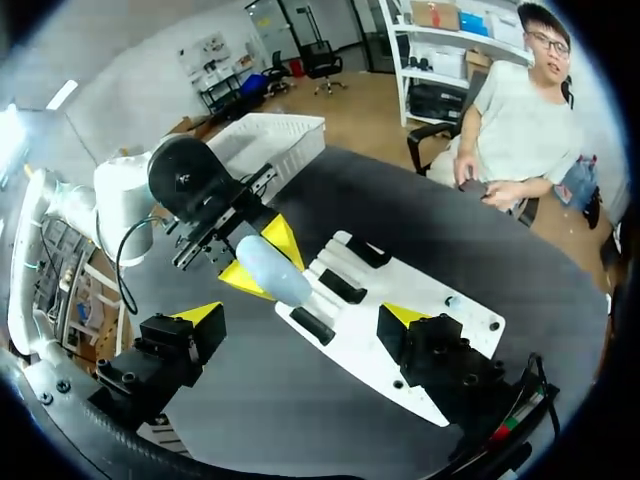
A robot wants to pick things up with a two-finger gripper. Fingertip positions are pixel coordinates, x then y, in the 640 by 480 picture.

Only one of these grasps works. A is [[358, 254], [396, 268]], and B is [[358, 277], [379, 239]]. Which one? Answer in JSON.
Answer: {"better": "B", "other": "finger_hits_object"}

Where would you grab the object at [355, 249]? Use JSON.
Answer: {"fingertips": [[360, 269], [376, 245]]}

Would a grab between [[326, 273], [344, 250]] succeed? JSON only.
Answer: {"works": false, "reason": "finger_hits_object"}

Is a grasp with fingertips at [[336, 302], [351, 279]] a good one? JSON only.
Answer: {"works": true}

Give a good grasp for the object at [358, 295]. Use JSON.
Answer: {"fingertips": [[334, 304], [353, 278]]}

